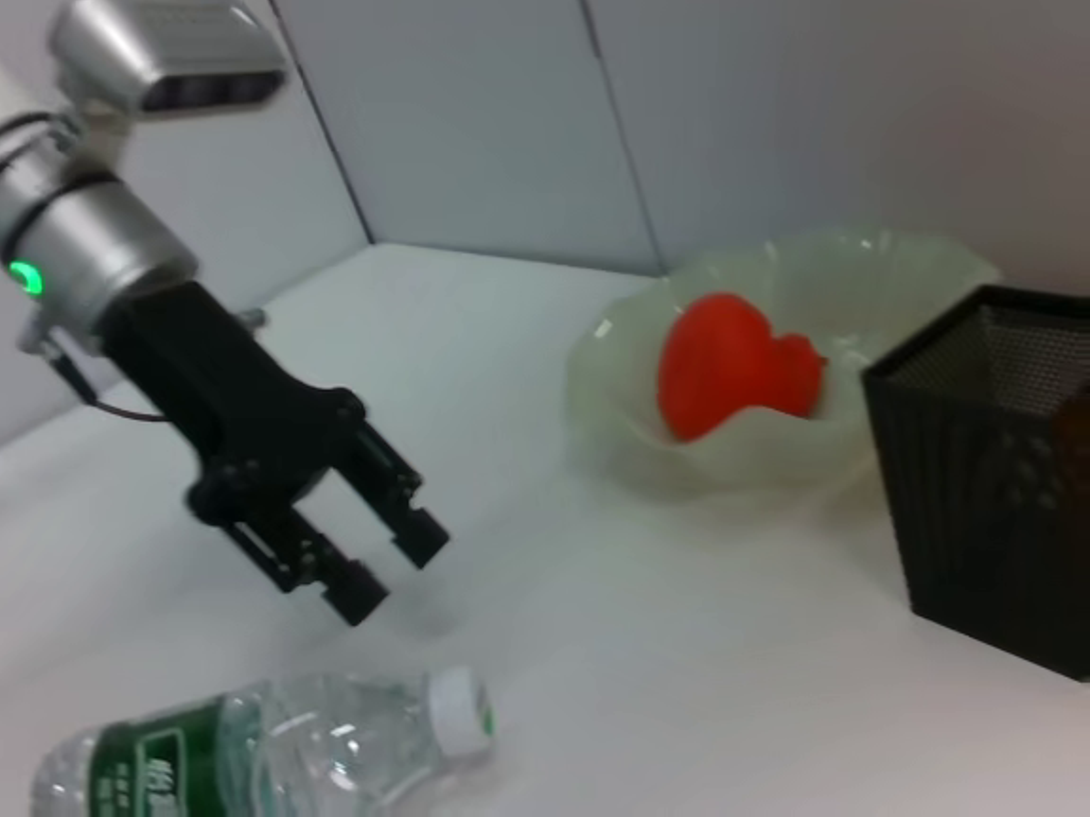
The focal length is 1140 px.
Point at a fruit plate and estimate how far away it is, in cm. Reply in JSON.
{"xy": [856, 288], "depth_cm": 63.7}
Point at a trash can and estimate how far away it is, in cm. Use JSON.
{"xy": [979, 405], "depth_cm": 36.7}
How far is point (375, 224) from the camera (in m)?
1.11
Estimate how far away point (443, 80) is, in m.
0.91
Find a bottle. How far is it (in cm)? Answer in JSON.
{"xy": [318, 746], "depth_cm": 42.9}
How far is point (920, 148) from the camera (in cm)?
62.5
